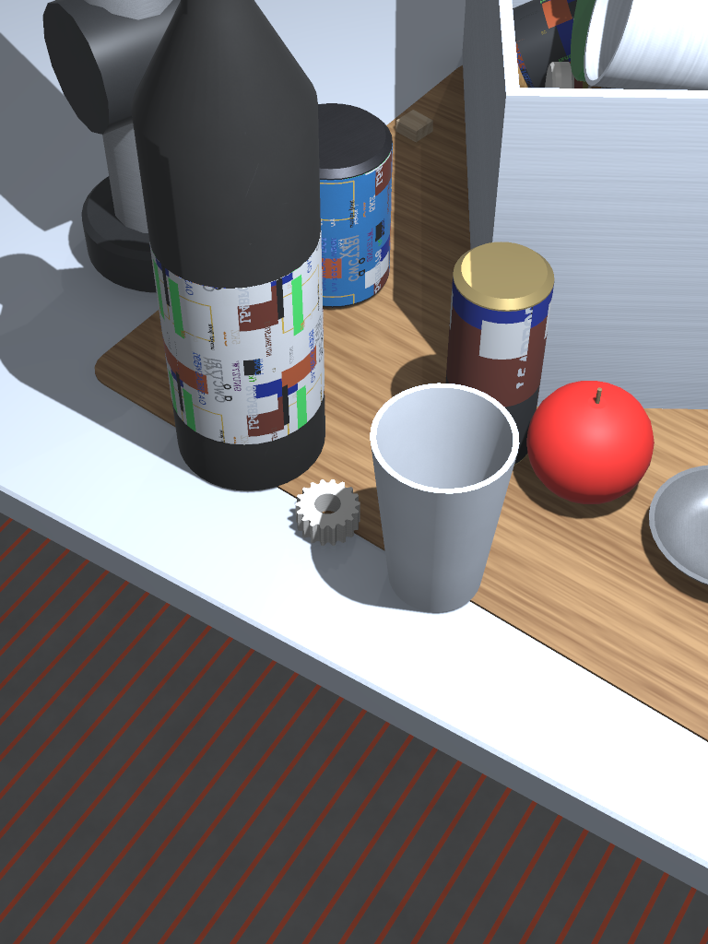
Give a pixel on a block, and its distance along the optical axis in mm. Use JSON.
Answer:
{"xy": [414, 125], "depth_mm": 1032}

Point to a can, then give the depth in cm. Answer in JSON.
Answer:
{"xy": [501, 327], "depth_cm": 74.1}

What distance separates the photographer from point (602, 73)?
0.85 meters

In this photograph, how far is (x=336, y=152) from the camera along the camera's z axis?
2.791 feet

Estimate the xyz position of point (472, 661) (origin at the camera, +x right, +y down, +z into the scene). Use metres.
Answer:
(0.062, 0.099, 0.748)

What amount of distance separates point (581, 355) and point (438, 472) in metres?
0.13

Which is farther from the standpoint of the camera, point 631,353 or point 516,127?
point 631,353

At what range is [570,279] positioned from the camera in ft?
2.59

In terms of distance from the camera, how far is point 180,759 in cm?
174.9

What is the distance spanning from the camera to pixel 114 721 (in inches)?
70.22

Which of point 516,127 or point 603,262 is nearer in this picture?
point 516,127

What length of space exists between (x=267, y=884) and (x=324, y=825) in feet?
0.32

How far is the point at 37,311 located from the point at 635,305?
383 mm

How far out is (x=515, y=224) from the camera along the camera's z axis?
76.1 centimetres

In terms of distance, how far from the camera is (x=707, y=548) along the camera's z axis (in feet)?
2.59

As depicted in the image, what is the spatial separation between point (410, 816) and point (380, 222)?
3.252 feet

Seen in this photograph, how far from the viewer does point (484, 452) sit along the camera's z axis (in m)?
0.74

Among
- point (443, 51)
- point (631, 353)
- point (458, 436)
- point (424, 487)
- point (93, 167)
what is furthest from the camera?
point (443, 51)

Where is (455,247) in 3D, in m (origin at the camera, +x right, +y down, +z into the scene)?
(0.069, -0.151, 0.962)
